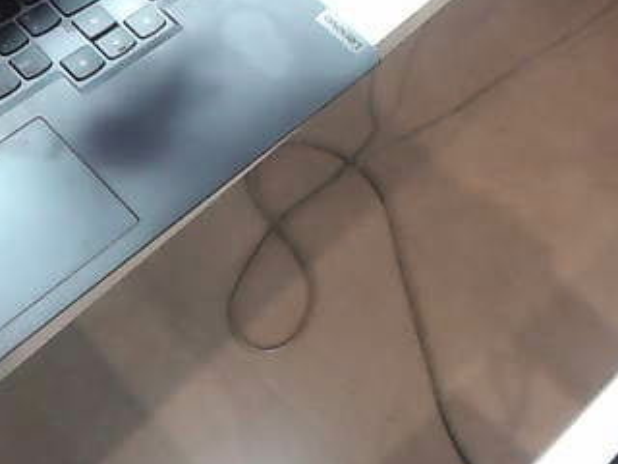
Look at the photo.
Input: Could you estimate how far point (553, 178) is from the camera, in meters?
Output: 1.377 meters
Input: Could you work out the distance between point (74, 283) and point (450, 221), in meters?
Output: 0.984 meters
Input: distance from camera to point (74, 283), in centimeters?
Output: 38.3 centimeters
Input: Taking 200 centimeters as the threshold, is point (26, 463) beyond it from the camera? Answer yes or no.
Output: no
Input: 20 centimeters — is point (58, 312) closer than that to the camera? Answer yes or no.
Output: no
